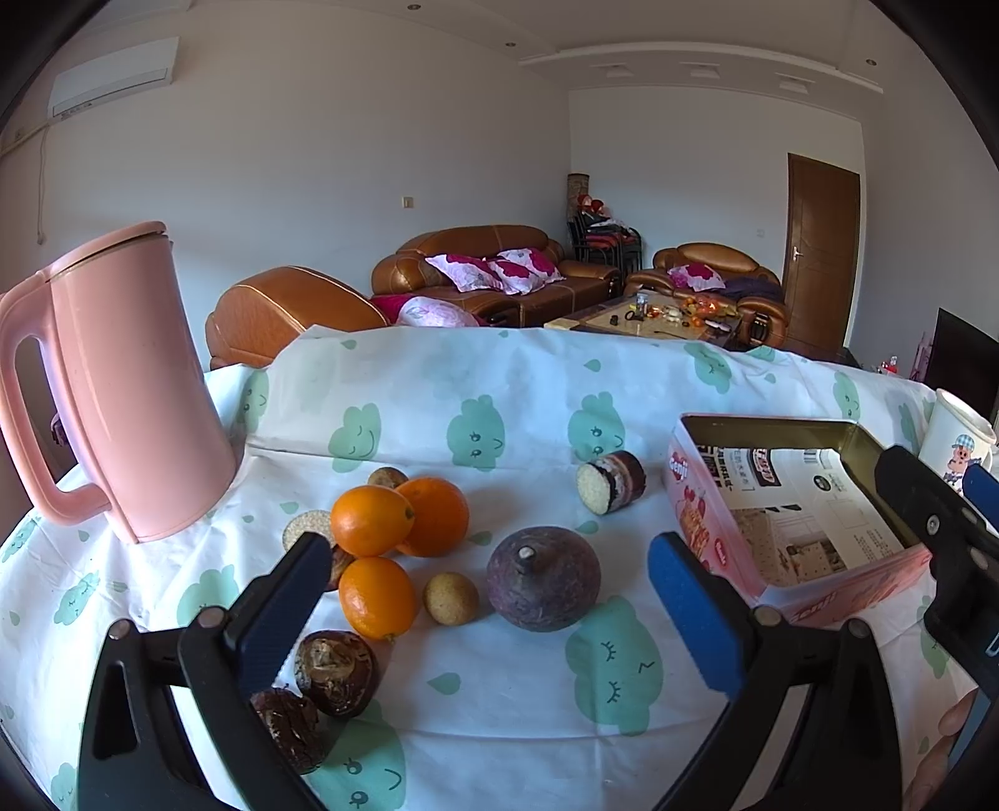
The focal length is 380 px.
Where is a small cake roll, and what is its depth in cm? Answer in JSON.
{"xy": [612, 481], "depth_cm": 20.7}
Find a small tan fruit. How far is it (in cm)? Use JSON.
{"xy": [451, 597], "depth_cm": 15.5}
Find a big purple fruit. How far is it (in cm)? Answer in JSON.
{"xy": [544, 577], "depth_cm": 14.0}
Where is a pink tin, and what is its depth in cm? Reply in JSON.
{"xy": [806, 500], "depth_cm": 20.7}
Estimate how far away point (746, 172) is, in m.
2.649
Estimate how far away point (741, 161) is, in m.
2.616
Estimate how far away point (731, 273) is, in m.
2.966
